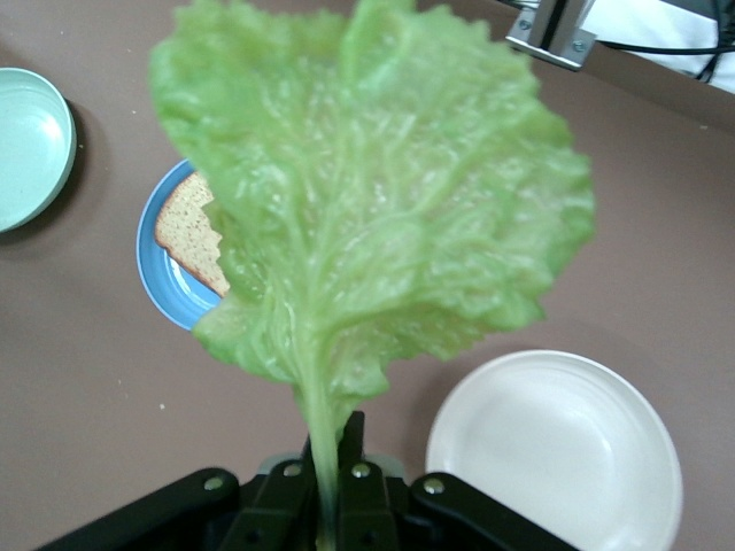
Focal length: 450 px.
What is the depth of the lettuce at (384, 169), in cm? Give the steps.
Real size ≈ 9.1 cm
Edge pixels: (228, 282), (529, 66)
Size in the image = √((529 − 228)² + (282 − 66)²) = 370 px
Depth = focal length × real size / size in the image = 450 × 9.1 / 370 = 11.1 cm
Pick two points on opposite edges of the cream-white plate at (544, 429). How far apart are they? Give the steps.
Real size ≈ 19.3 cm
Edge pixels: (456, 388), (681, 502)
Size in the image = √((681 − 456)² + (502 − 388)²) = 252 px
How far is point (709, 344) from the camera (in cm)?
38.6
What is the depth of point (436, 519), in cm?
10.1
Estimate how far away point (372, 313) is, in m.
0.11
